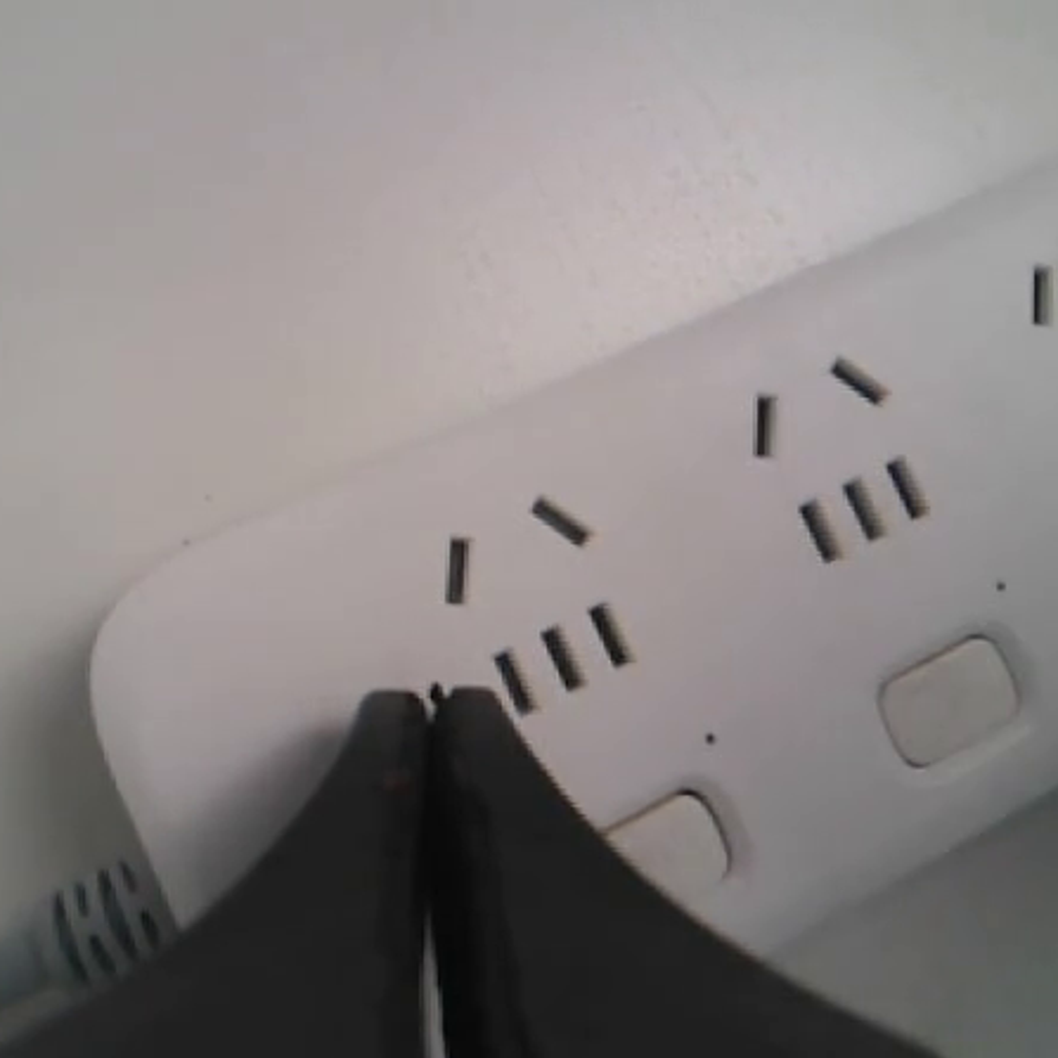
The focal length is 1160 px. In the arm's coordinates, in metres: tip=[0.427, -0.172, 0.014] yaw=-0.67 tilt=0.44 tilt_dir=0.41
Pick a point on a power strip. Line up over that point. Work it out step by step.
Power strip: pixel (706, 555)
Where the gripper would land: (366, 759)
Gap right in the picture ~ 0.037 m
Gap up in the picture ~ 0.028 m
Picture right, in the arm's axes = (cos(yaw), sin(yaw)) = (cos(-0.67), sin(-0.67)) = (0.784, -0.621)
Picture up, in the arm's axes = (-sin(yaw), cos(yaw)) = (0.621, 0.784)
Move = gap right * picture right + gap up * picture up = 0.037 * (0.784, -0.621) + 0.028 * (0.621, 0.784) = (0.046, -0.001) m
New position = tip + move = (0.427, -0.172) + (0.046, -0.001) = (0.473, -0.173) m
Length of the move = sqrt(0.046**2 + (-0.001)**2) = 0.046 m
Already lined up (within 0.02 m)? 0.046 >= 0.02, so no
